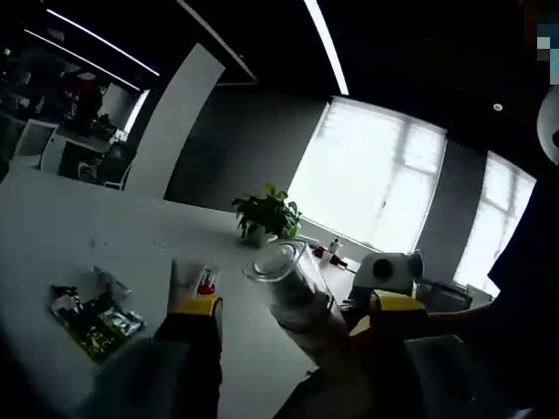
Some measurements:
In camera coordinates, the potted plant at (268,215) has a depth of 1.13 metres.
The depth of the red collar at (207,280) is 0.35 metres.
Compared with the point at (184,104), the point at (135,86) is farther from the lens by 1.52 metres.
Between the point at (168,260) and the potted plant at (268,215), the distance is 0.63 metres.
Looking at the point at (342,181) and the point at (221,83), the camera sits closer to the point at (342,181).
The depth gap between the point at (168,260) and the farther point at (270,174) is 2.33 metres.
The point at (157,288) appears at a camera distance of 0.44 metres.
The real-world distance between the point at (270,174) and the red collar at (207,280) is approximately 2.65 metres.
